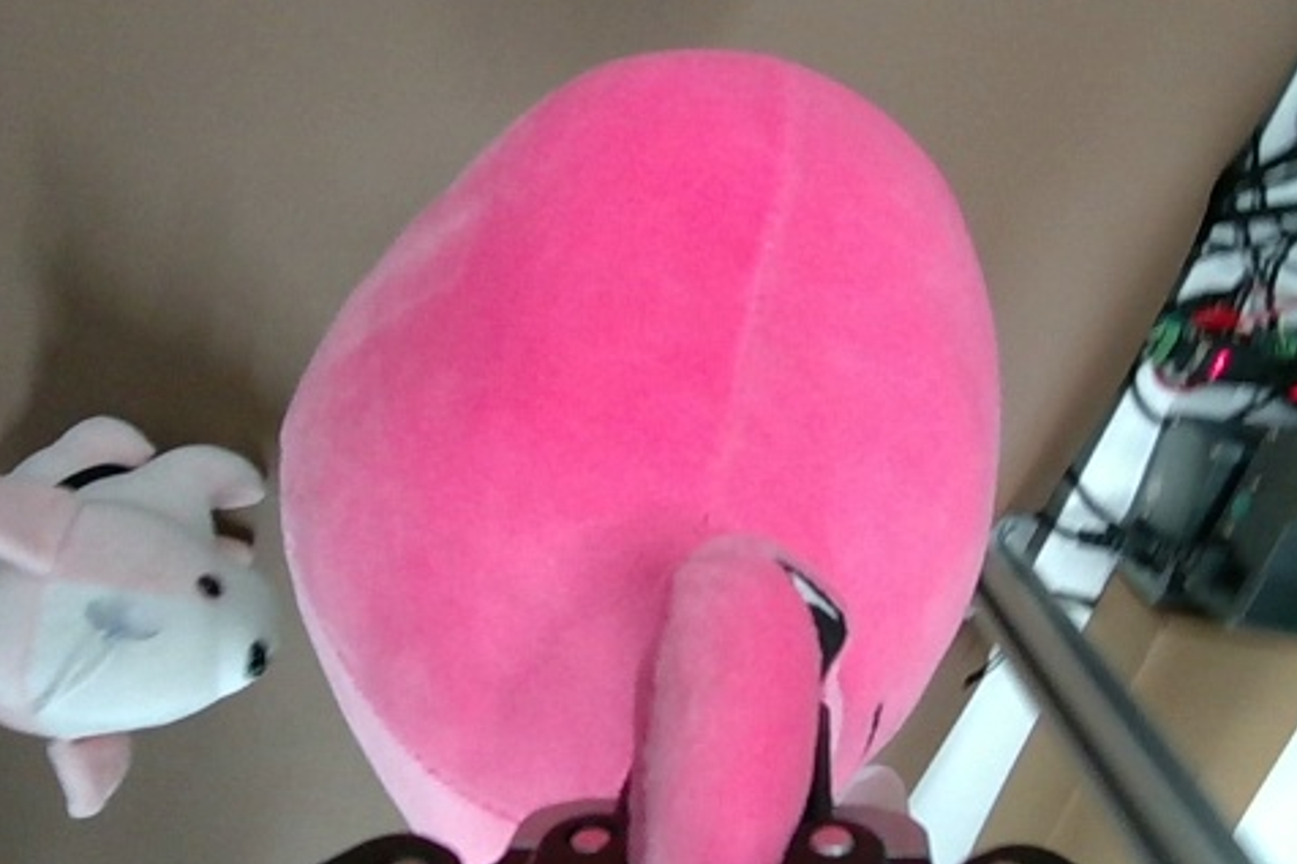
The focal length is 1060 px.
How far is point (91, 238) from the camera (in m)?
0.50
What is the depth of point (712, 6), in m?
0.51
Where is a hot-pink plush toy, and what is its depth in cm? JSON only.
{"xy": [649, 483], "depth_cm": 15.7}
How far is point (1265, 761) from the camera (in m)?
0.79
